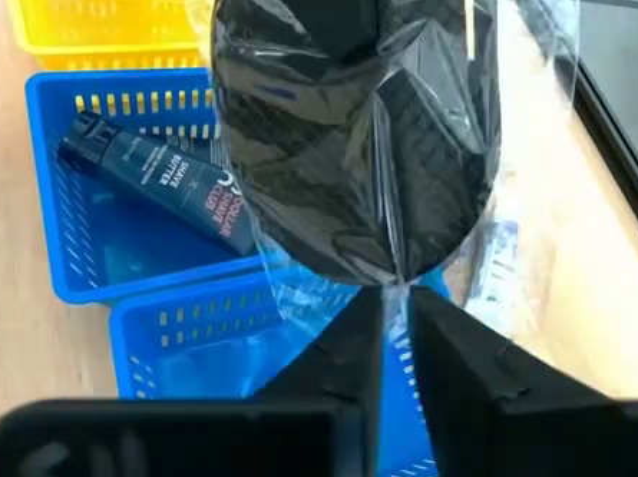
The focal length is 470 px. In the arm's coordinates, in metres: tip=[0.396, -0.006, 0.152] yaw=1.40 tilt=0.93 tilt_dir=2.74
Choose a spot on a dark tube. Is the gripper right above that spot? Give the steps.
Dark tube: pixel (159, 179)
Where the gripper would land: (392, 304)
Offset right in the picture ≈ -0.072 m
Offset up in the picture ≈ 0.087 m
Picture right, in the arm's axes = (cos(yaw), sin(yaw)) = (cos(1.40), sin(1.40)) = (0.170, 0.985)
Picture up, in the arm's axes = (-sin(yaw), cos(yaw)) = (-0.985, 0.170)
Move = offset right * picture right + offset up * picture up = -0.072 * (0.170, 0.985) + 0.087 * (-0.985, 0.170) = (-0.098, -0.056) m
Target = tip + move = (0.396, -0.006) + (-0.098, -0.056) = (0.298, -0.062) m
Distance to move = sqrt((-0.098)^2 + (-0.056)^2) = 0.113 m
Lined up (within 0.02 m)? 0.113 >= 0.02, so no
